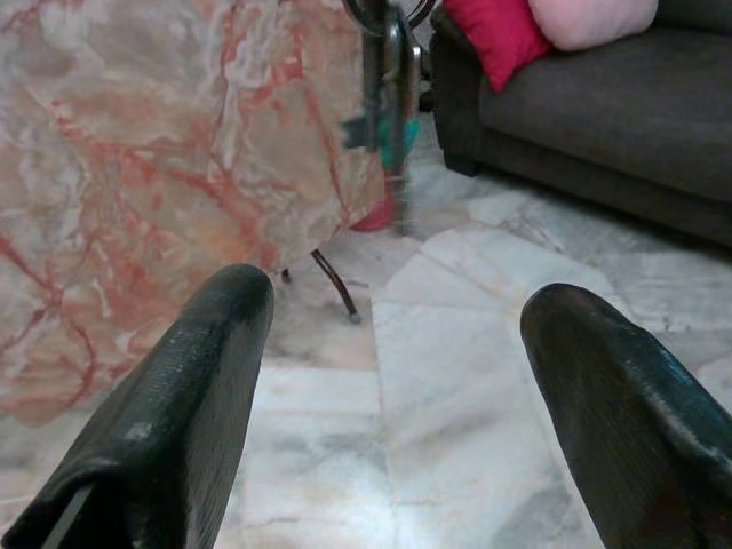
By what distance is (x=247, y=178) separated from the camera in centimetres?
84.6

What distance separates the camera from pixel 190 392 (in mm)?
61

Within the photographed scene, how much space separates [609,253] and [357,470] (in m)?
0.86

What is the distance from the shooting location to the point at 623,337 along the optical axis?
0.07m

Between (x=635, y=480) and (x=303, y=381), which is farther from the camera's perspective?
(x=303, y=381)

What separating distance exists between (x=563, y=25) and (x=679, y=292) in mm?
713

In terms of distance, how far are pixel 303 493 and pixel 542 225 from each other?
0.97 meters

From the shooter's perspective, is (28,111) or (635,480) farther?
(28,111)

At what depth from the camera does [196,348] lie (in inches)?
2.67

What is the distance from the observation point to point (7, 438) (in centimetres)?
98.0

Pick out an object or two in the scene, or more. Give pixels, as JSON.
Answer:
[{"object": "dark sofa", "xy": [595, 127]}]

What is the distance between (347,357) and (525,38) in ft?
3.06

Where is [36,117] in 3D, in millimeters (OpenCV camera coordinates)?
(-432, -203, 596)

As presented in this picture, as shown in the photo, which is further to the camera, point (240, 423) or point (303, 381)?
point (303, 381)

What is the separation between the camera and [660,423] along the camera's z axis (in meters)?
0.06

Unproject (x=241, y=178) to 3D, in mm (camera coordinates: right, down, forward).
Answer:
(-231, -172, 837)

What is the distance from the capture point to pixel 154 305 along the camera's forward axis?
80.9 centimetres

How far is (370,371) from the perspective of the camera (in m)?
1.04
